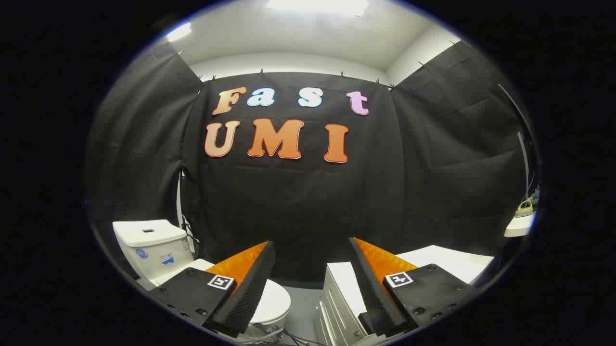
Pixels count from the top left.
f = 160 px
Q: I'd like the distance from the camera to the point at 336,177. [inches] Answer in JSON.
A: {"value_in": 40.9}
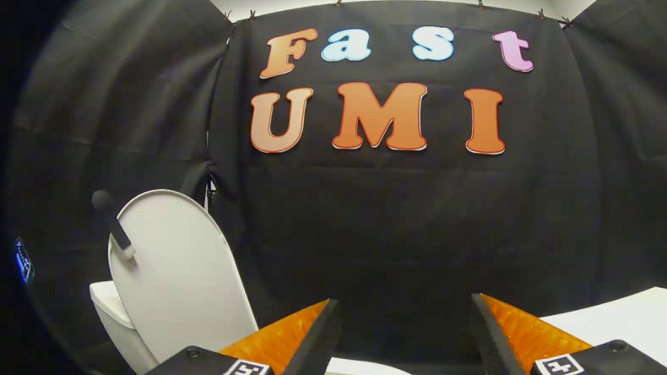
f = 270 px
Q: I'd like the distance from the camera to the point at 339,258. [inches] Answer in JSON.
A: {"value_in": 45.0}
